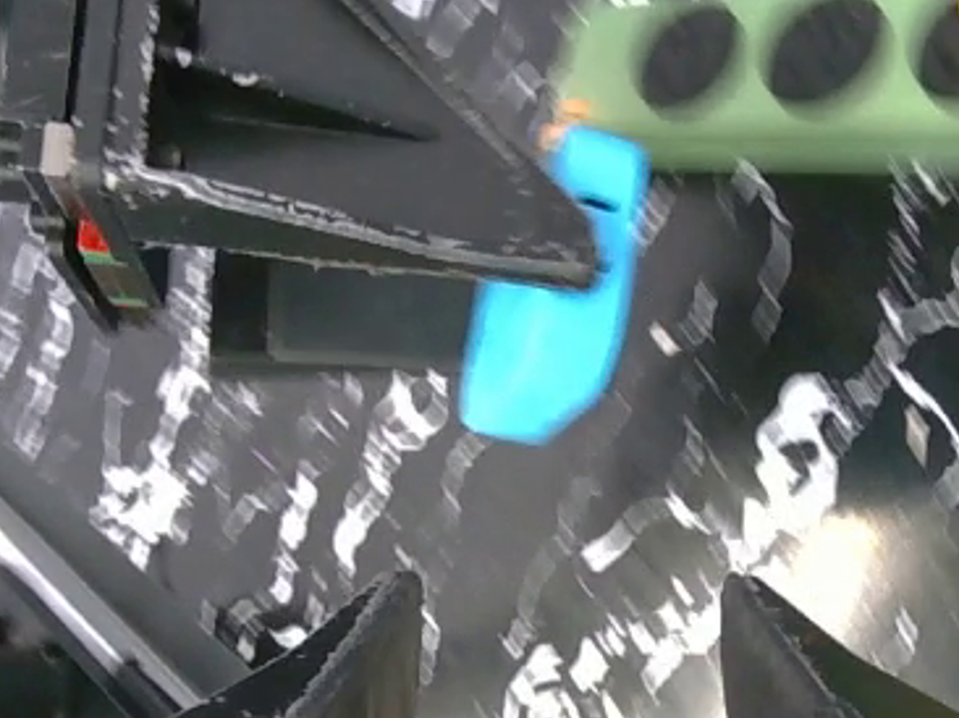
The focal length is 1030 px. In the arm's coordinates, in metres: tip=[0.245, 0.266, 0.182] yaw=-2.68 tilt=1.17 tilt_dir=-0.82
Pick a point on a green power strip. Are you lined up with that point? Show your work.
Green power strip: at (758, 69)
Where the gripper would land if lowered straight down: (914, 640)
Gap right in the picture ≈ -0.022 m
Gap up in the picture ≈ 0.167 m
Picture right, in the arm's axes = (cos(yaw), sin(yaw)) = (cos(-2.68), sin(-2.68)) = (-0.895, -0.445)
Picture up, in the arm's axes = (-sin(yaw), cos(yaw)) = (0.445, -0.895)
Move = gap right × picture right + gap up × picture up = -0.022 × (-0.895, -0.445) + 0.167 × (0.445, -0.895) = (0.094, -0.140) m
Goal = tip + move = (0.245, 0.266) + (0.094, -0.140) = (0.339, 0.126) m
Length of the move = √(0.094² + (-0.140)²) = 0.169 m
Lined up (within 0.02 m)? 0.169 ≥ 0.02, so no
